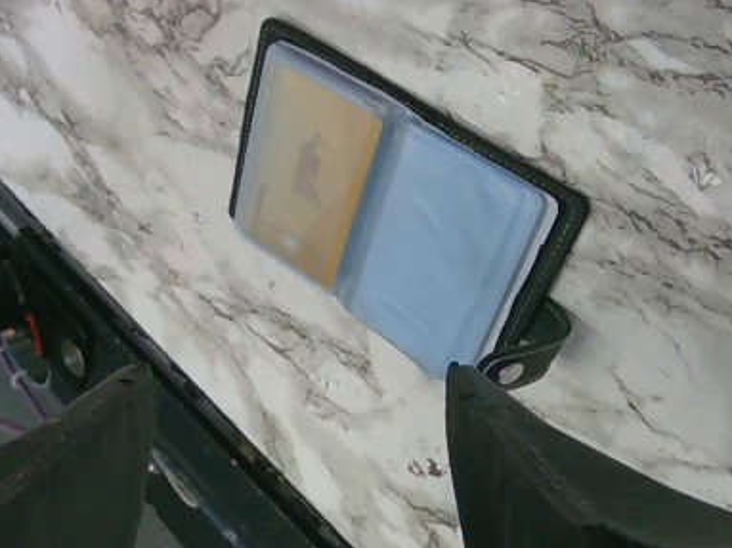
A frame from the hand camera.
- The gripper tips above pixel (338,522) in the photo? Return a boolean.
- true
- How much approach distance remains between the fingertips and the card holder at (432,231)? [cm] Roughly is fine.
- 12 cm
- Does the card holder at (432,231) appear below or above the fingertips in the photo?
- above
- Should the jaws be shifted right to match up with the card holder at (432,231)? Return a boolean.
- true
